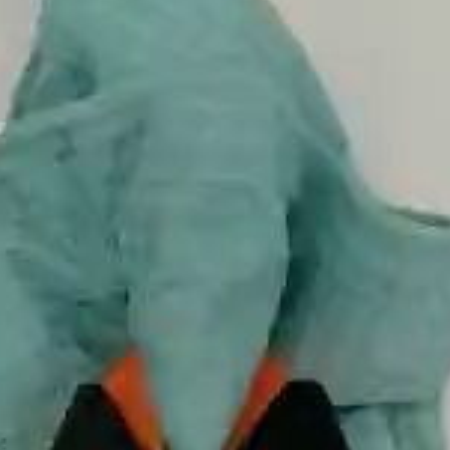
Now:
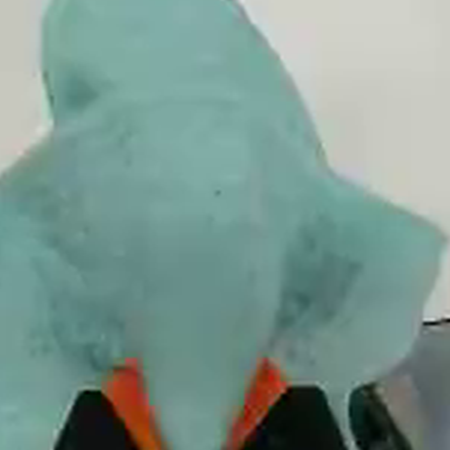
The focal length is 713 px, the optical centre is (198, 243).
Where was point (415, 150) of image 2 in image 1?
out of view
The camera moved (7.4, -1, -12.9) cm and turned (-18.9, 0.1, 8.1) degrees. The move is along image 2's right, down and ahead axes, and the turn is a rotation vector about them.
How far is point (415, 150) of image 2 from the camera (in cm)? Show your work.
In image 1: out of view, so can't triangulate
Depth ≈ 33.4 cm
